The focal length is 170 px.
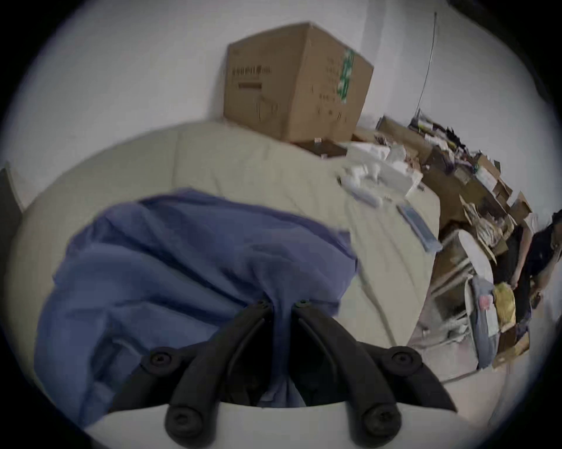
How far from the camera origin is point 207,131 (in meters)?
0.592

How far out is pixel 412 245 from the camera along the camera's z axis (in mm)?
286

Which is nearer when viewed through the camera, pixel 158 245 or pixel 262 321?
pixel 262 321

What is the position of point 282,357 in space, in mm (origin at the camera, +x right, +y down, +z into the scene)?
(1, 87, 86)

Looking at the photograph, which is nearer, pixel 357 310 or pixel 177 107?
pixel 357 310

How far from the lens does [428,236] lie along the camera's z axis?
0.318m

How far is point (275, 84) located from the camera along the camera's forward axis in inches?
18.96

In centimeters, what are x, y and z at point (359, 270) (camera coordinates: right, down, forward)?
(11.6, 6.7, 22.4)

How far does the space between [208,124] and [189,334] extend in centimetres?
86.2

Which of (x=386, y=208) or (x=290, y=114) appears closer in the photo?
(x=386, y=208)

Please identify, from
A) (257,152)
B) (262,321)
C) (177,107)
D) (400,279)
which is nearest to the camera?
(262,321)

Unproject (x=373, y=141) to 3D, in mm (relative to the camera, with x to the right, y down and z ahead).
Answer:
(574, -523, 849)

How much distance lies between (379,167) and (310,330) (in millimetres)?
580

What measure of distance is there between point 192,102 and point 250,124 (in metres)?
0.421

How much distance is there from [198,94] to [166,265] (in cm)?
100.0

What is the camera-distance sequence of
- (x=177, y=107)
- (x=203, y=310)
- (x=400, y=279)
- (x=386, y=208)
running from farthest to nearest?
1. (x=177, y=107)
2. (x=386, y=208)
3. (x=400, y=279)
4. (x=203, y=310)

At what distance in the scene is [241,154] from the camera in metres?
0.440

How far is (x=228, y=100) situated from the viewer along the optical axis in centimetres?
75.2

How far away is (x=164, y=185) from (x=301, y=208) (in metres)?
0.288

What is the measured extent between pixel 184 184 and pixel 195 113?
0.779m

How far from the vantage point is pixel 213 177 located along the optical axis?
0.334 metres

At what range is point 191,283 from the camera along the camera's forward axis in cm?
15.3

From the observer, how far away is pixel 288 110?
1.660 ft
